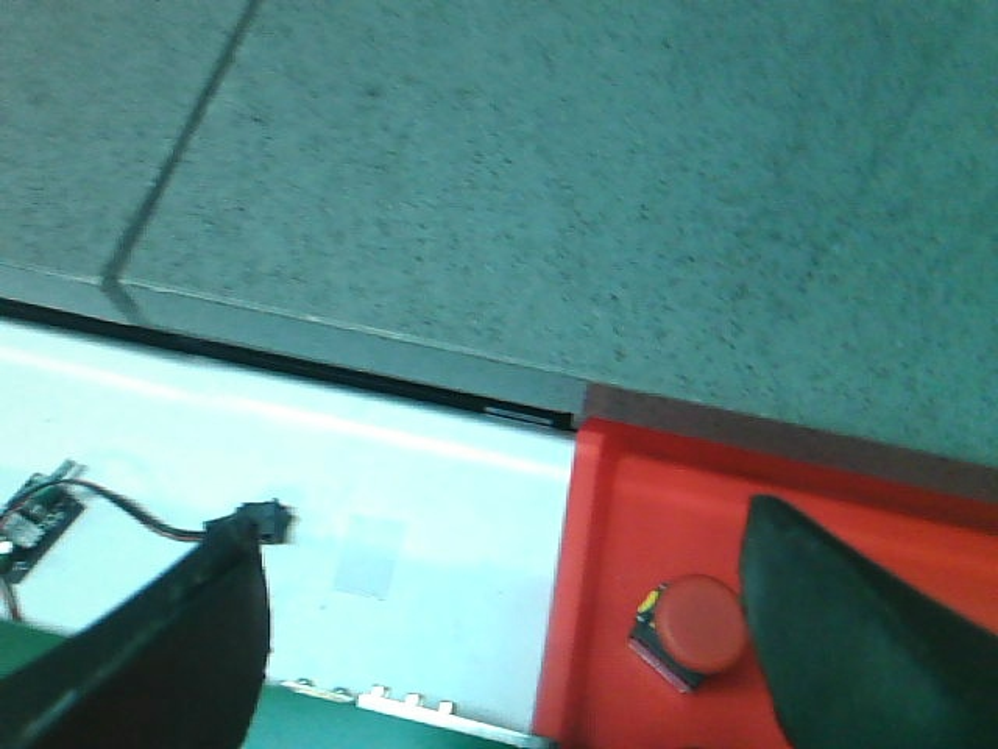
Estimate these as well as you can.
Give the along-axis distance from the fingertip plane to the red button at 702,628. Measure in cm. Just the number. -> 15.7
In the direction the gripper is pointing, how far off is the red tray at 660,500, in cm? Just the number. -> 26.5
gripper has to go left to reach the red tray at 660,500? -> no
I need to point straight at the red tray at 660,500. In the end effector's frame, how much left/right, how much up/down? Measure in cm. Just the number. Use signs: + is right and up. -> (8.5, -14.7)
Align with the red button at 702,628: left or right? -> right
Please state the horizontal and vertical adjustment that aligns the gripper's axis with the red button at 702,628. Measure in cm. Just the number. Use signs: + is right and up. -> (8.0, -14.2)
